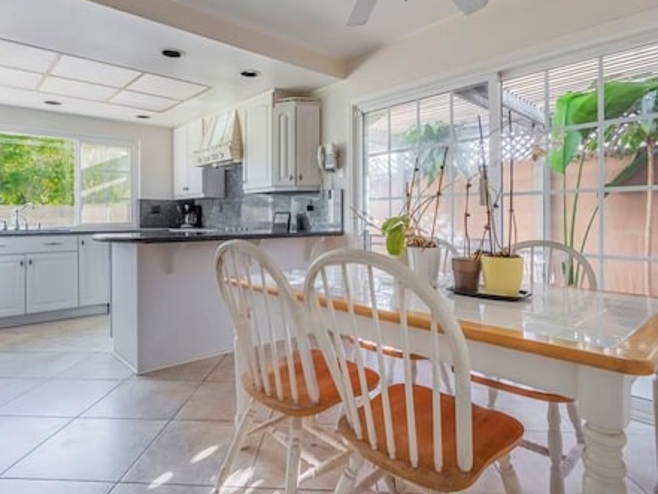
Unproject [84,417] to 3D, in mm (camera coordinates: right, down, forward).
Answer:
(-1222, 842, 2059)

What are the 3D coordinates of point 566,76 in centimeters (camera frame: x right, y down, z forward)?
(135, -97, 239)

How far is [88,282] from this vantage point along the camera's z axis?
4180mm

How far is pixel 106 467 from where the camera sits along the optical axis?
1655 millimetres

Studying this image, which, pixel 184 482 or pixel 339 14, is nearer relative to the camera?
pixel 184 482

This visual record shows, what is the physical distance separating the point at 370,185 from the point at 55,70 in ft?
8.78

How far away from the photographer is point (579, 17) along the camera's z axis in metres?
2.23

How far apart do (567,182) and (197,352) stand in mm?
2580

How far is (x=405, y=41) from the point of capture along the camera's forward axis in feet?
10.1

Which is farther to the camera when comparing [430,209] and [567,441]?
[430,209]

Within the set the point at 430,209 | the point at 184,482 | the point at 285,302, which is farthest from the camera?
the point at 430,209

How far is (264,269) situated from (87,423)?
1472 millimetres

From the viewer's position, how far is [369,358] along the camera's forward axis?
2900 mm

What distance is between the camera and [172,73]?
3.24 meters

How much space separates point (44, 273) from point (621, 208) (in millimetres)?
4586

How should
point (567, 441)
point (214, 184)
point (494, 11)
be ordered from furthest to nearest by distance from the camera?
point (214, 184), point (494, 11), point (567, 441)

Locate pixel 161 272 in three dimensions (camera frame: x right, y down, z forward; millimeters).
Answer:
(-1118, 164, 2726)

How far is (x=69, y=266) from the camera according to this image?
4046 mm

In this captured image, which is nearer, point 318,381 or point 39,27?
point 318,381

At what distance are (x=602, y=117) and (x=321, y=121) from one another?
2197mm

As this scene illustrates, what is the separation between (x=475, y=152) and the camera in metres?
2.82

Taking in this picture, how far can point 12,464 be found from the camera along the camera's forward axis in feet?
5.40

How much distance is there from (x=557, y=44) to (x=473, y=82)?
522 millimetres
